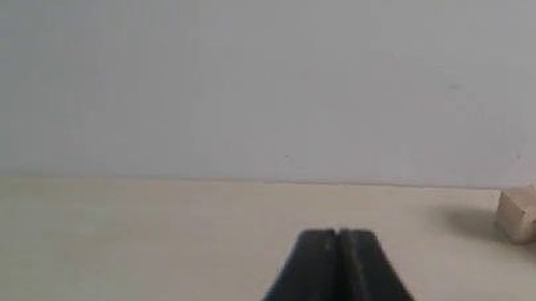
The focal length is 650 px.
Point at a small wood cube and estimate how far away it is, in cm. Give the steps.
Position in the image: (526, 210)
Opposite edges: (526, 187), (526, 241)
Apparent span = 241 - 187 = 54 px
Real span: about 5.4 cm
Distance = focal length * real span / apparent span = 650 * 5.4 / 54 = 65.0 cm
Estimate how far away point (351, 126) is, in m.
0.69
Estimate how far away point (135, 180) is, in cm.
71.3
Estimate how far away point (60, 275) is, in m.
0.58
